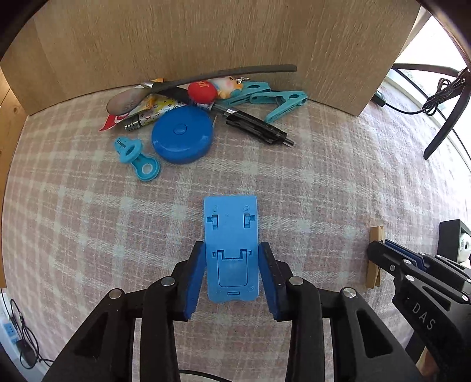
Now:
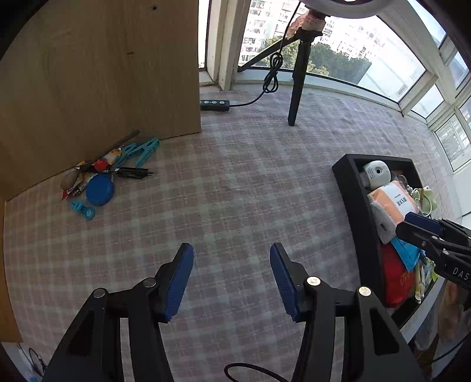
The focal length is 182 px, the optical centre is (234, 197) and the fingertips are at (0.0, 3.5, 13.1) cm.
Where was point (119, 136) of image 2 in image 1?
[250, 61]
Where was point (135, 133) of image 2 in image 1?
[283, 66]
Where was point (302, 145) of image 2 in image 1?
[429, 186]
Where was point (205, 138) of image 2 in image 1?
[361, 128]
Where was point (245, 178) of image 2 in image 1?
[393, 208]
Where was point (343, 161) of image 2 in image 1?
[453, 224]
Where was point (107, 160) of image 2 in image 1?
[219, 88]
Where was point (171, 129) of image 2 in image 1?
[329, 92]
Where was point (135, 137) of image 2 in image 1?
[275, 75]
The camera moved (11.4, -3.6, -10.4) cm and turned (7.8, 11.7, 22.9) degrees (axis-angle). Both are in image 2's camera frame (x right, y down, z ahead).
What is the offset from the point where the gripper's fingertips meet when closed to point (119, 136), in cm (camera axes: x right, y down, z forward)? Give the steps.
In image 1: (250, 61)
Lens distortion: too large to triangulate
Depth: about 22.4 cm
Right of the camera: about -17.3 cm
Down from the camera: about -9.2 cm
Offset = (right, down, depth) - fingertips = (-17.3, -9.2, 22.4) - (0.0, 3.5, 13.1) = (-17.3, -12.7, 9.3) cm
Between the fingers? no
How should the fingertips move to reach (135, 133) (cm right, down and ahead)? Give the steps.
In image 1: (283, 66)
Lens distortion: too large to triangulate
Depth: about 23.2 cm
Right of the camera: about -14.9 cm
Down from the camera: about -9.7 cm
Offset = (right, down, depth) - fingertips = (-14.9, -9.7, 23.2) - (0.0, 3.5, 13.1) = (-14.9, -13.2, 10.1) cm
Between the fingers? no
